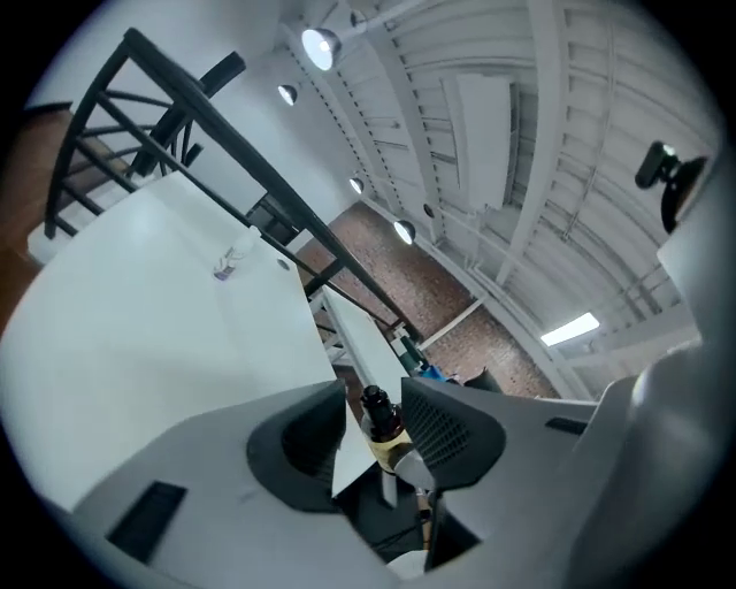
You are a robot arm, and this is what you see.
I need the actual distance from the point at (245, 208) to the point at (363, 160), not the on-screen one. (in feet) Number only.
13
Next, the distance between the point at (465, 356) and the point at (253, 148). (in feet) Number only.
13
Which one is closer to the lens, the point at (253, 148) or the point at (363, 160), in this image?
point at (253, 148)
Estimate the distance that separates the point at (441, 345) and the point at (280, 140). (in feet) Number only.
22
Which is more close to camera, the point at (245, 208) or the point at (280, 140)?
point at (280, 140)
